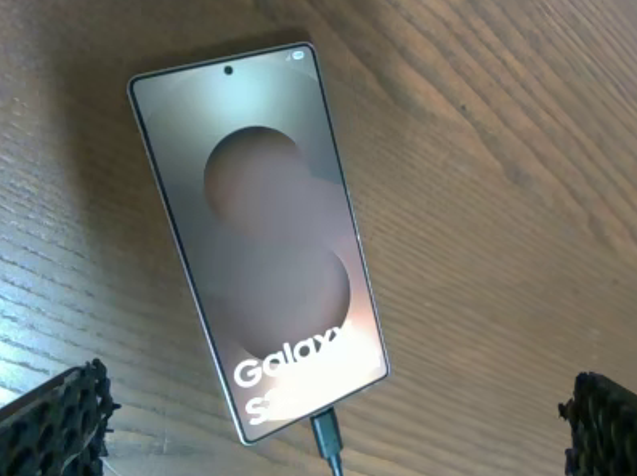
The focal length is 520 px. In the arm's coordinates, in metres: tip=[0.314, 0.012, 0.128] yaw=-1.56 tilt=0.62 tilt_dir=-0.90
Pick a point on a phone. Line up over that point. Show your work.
Phone: at (235, 121)
Where the gripper would land: (189, 275)
Error right in the picture ≈ 0.019 m
Error up in the picture ≈ 0.061 m
Picture right, in the arm's axes = (cos(yaw), sin(yaw)) = (cos(-1.56), sin(-1.56)) = (0.011, -1.000)
Picture up, in the arm's axes = (-sin(yaw), cos(yaw)) = (1.000, 0.011)
Move = error right * picture right + error up * picture up = 0.019 * (0.011, -1.000) + 0.061 * (1.000, 0.011) = (0.061, -0.018) m
Target = tip + move = (0.314, 0.012) + (0.061, -0.018) = (0.375, -0.006) m
Distance to move = sqrt(0.061^2 + (-0.018)^2) = 0.064 m
Lined up before the move (within 0.02 m)? 0.064 >= 0.02, so no
